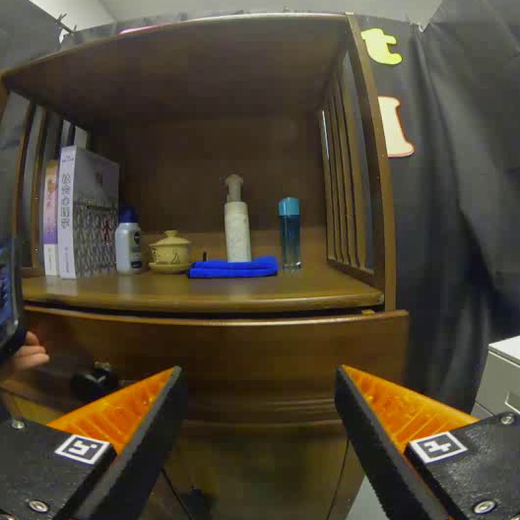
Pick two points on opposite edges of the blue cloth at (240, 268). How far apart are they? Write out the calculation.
Real size ~ 14.6 cm
Edges: (188, 271), (277, 266)
Size in pixels = sqrt((277 - 188)**2 + (271 - 266)**2) = 89 px
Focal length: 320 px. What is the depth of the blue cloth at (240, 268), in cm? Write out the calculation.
Distance from the camera = focal length * real size / size in pixels = 320 * 14.6 / 89 = 52.5 cm
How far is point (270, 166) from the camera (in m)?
0.698
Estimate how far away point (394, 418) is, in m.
0.093
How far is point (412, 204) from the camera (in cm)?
108.5
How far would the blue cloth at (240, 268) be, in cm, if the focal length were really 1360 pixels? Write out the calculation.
Distance from the camera = focal length * real size / size in pixels = 1360 * 14.6 / 89 = 223.1 cm
